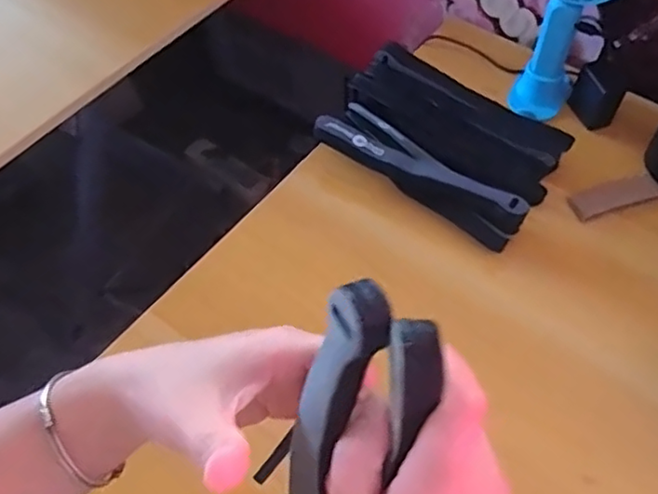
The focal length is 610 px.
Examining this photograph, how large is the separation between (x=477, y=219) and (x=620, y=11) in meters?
0.29

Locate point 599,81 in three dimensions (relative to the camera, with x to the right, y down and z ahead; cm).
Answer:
(26.6, -16.3, 57.3)

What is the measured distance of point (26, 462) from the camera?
0.31m

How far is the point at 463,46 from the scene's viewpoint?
27.28 inches

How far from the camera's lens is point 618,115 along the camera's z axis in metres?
0.60

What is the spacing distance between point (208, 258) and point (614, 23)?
47.7 centimetres

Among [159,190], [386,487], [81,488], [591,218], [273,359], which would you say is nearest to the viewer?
[386,487]

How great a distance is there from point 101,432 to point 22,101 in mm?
558

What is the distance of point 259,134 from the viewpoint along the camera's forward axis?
127.6 centimetres

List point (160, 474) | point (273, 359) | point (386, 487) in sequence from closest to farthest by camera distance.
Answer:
point (386, 487)
point (273, 359)
point (160, 474)

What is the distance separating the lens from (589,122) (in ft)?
1.97

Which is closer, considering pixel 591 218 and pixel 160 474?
pixel 160 474

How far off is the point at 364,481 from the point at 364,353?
2.12 inches

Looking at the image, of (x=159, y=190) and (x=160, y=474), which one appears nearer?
(x=160, y=474)

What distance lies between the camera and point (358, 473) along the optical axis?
0.25 meters

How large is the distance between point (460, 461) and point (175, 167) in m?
1.11

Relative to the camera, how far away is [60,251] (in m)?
1.19

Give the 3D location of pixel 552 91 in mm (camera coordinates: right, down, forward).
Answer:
(234, -163, 614)

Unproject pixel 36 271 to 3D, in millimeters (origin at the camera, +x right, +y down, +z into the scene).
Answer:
(-530, 40, 1177)

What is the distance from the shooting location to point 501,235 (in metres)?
0.51

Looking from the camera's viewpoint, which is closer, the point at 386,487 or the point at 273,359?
the point at 386,487

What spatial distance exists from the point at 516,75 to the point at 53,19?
0.57 meters

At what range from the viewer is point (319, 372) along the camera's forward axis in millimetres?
256
